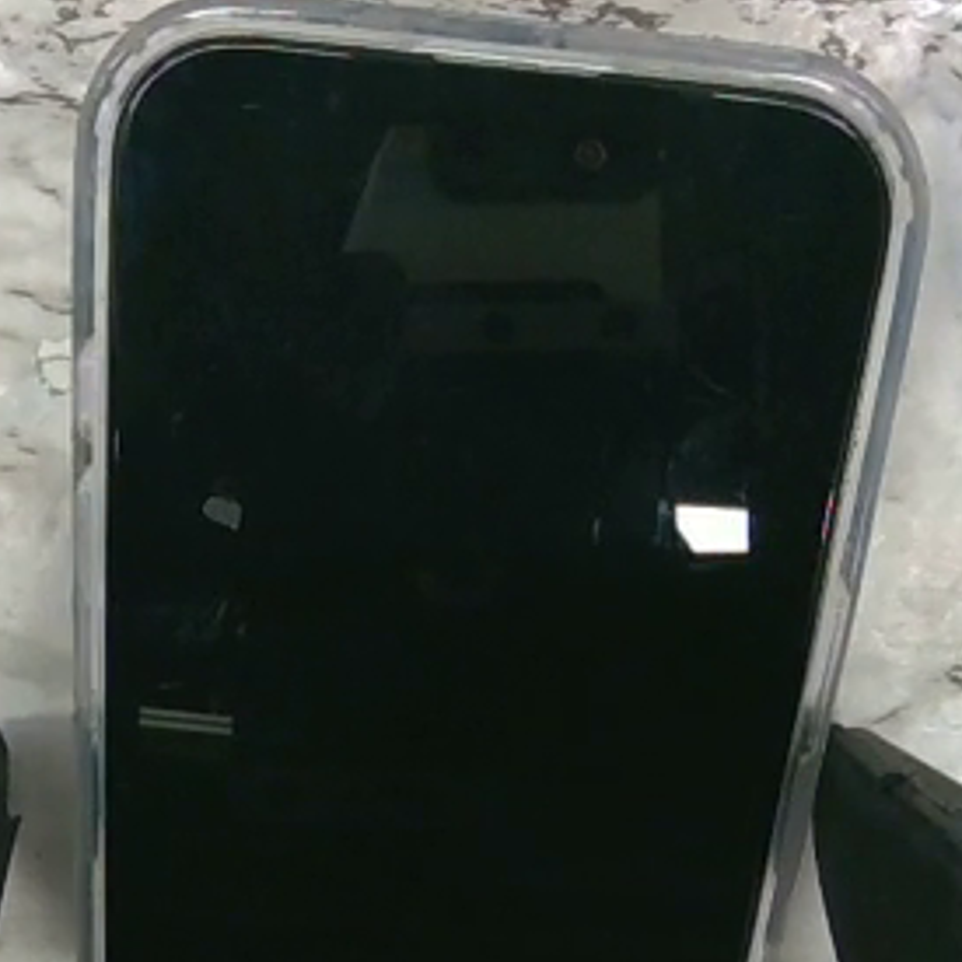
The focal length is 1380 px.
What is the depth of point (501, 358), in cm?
12.9
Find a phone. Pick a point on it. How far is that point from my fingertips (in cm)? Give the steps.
Where the fingertips would meet: pixel (408, 767), depth ≈ 14.9 cm
Phone: pixel (494, 330), depth ≈ 12.8 cm
Forward = object depth − fingertip depth = 12.8 − 14.9 = -2.1 cm
Right of the fingertips ≈ 0.9 cm
Down from the fingertips ≈ -4.3 cm
Straight-line distance = √(forward² + right² + down²) = √((-2.1)² + 0.9² + (-4.3)²) = 4.9 cm
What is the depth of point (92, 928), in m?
0.15
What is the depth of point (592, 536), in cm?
13.4
